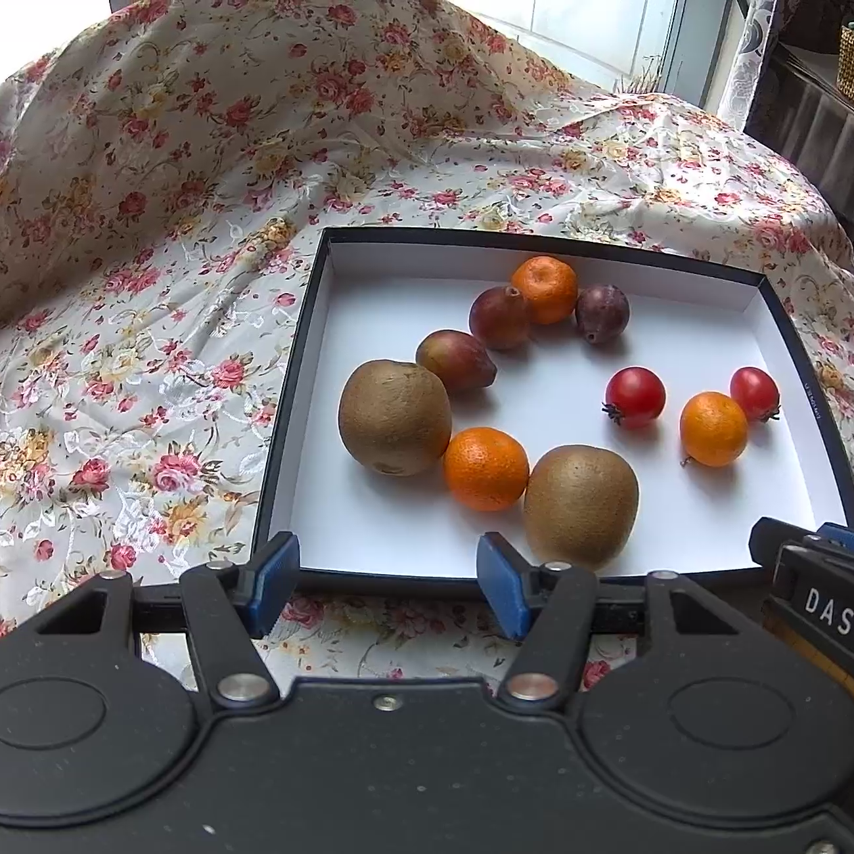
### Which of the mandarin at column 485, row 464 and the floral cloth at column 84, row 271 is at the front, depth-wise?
mandarin

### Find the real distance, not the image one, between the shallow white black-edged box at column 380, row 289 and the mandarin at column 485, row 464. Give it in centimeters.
15.5

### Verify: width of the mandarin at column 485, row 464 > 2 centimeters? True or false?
True

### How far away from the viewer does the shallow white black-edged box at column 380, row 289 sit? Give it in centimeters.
31.1

